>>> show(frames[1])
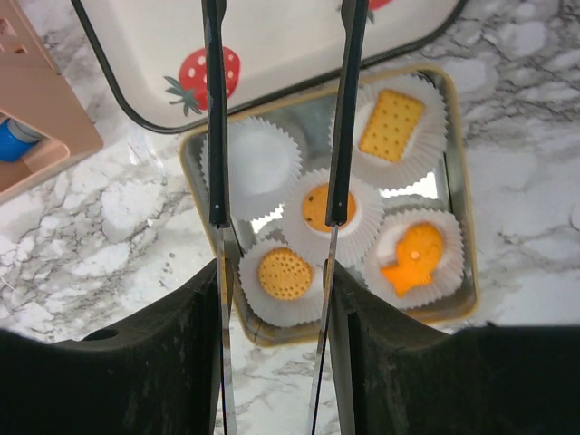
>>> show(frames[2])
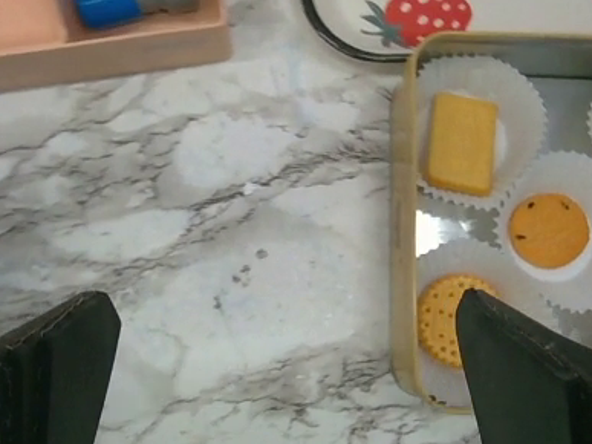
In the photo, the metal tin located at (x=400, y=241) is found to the right of the gripper.
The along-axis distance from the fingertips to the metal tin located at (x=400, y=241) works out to 109 mm.
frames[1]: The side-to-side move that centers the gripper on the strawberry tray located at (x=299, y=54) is 12 mm to the right.
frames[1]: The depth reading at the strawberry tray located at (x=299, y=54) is 260 mm.
